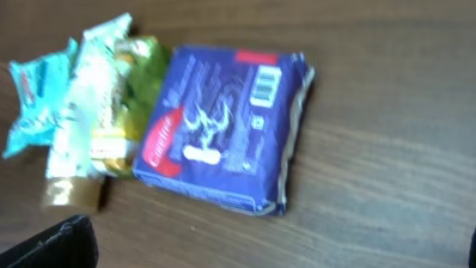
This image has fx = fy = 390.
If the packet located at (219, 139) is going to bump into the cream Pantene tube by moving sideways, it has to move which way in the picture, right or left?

left

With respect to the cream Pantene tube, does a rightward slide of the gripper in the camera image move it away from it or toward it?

away from it

